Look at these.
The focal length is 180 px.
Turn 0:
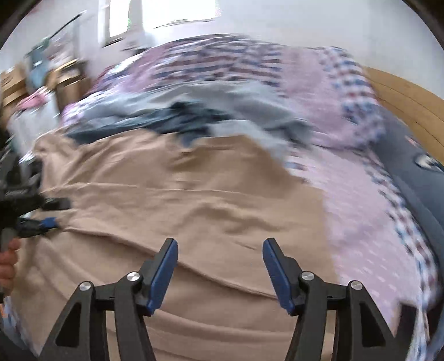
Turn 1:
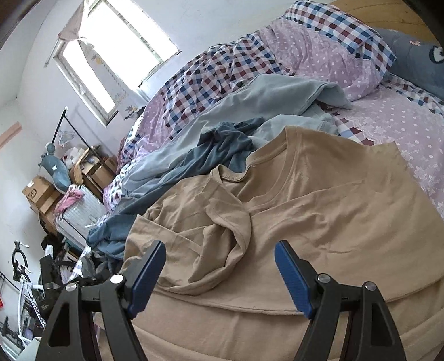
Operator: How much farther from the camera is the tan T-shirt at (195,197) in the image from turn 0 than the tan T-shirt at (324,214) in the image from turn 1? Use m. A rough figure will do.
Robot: 0.09m
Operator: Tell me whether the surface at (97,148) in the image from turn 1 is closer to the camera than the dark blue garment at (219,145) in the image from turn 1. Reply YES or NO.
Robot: NO
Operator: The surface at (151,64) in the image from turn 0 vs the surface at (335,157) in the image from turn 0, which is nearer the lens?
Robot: The surface at (335,157) in the image from turn 0
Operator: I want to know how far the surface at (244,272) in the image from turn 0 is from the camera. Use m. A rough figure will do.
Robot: 0.18m
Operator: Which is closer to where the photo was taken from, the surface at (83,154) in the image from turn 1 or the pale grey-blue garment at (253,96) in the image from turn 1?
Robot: The pale grey-blue garment at (253,96) in the image from turn 1
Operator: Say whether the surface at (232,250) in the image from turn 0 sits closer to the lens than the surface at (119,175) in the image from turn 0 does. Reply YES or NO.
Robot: YES
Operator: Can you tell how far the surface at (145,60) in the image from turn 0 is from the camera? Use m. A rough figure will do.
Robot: 0.67m
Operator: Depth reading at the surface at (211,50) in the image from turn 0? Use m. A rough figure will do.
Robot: 0.64m
